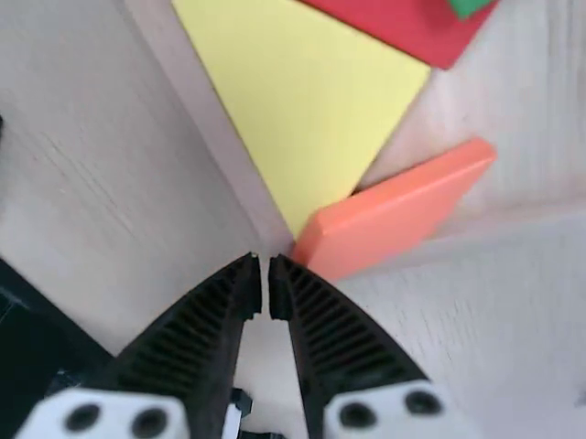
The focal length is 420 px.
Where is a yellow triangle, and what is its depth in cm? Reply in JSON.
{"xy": [314, 93], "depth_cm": 10.4}
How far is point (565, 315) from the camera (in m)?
0.156
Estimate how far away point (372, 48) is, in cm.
9.5
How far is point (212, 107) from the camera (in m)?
0.113
